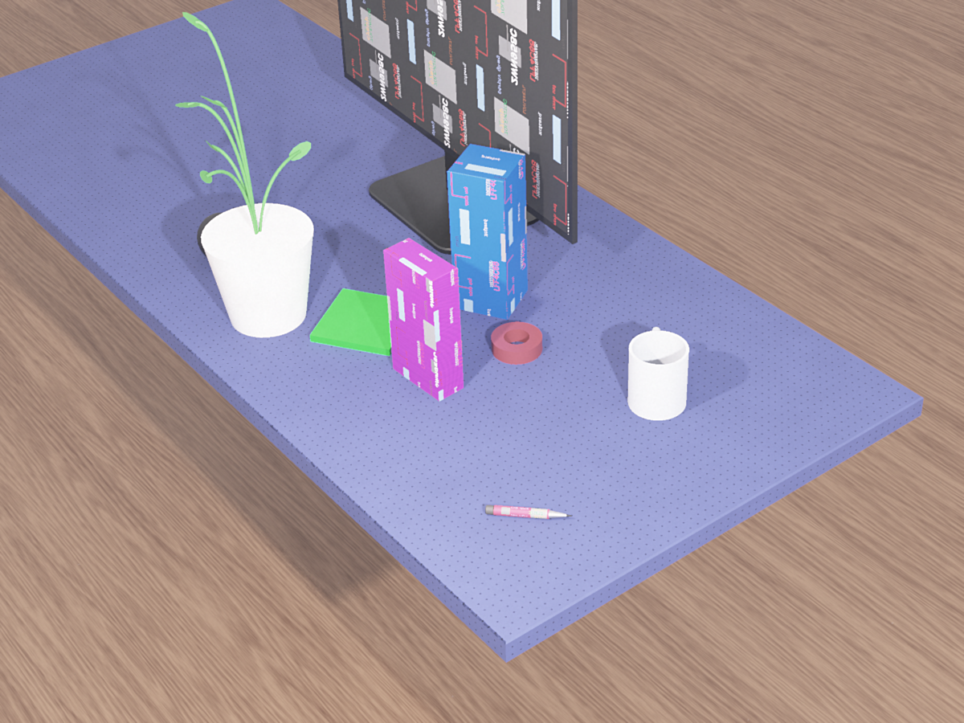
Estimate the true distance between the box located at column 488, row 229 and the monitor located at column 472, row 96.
0.23m
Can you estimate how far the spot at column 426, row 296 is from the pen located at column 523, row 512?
0.28m
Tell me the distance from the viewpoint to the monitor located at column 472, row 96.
2.22m
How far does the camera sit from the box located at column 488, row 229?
2.09m
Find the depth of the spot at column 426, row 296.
1.95m
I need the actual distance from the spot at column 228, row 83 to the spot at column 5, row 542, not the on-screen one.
1.26m
